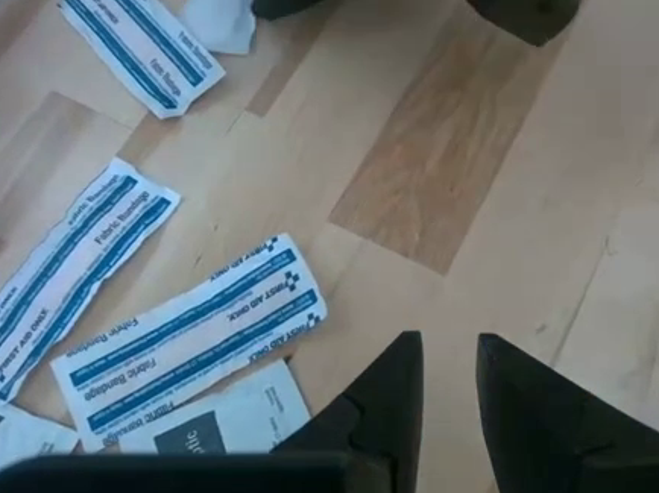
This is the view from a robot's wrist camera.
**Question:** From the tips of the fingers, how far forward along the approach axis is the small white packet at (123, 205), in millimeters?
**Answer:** 80

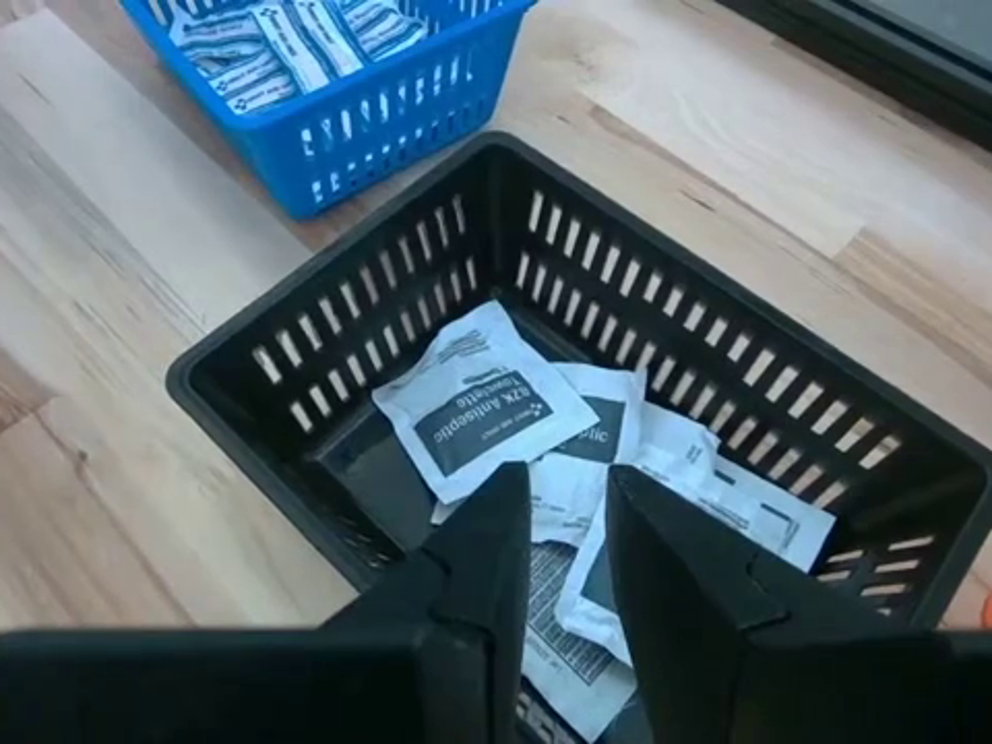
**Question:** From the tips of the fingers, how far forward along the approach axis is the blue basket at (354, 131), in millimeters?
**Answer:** 133

